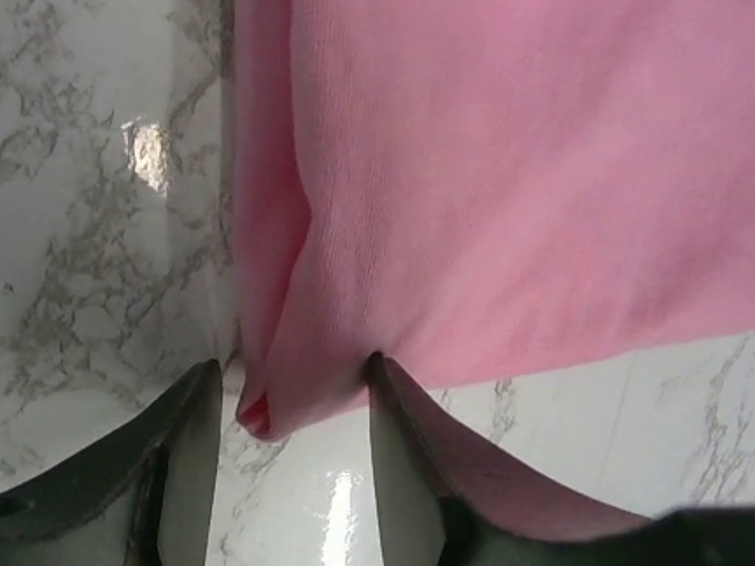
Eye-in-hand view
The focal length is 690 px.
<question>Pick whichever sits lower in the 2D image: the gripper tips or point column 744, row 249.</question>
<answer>The gripper tips are lower in the 2D image.</answer>
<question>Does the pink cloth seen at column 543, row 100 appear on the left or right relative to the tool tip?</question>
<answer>Right, as far as I can tell.</answer>
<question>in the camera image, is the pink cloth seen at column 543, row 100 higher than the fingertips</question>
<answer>Yes.</answer>
